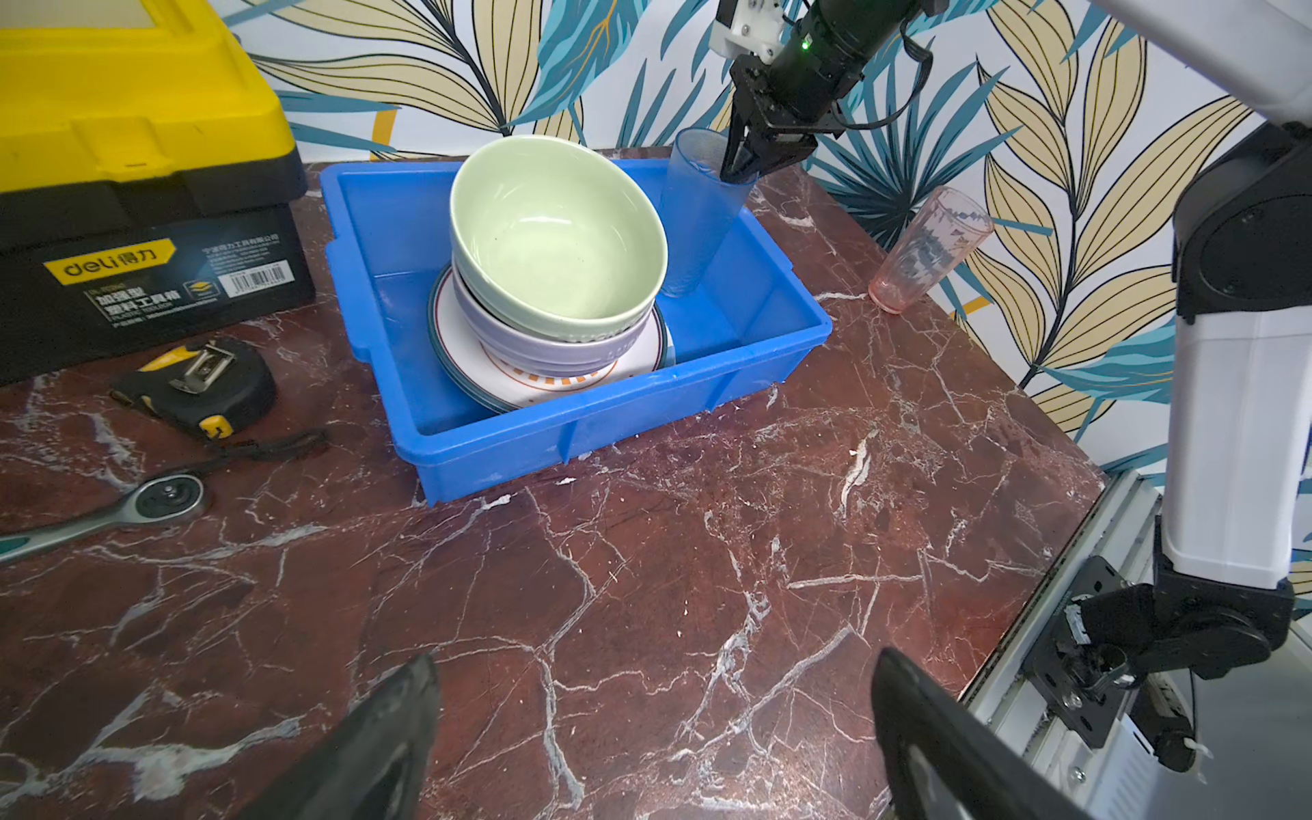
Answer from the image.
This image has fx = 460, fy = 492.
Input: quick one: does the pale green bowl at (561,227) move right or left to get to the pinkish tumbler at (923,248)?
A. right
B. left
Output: A. right
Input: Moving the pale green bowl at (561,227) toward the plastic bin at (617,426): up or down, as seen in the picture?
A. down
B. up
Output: A. down
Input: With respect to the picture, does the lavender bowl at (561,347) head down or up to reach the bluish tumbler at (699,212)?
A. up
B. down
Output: A. up
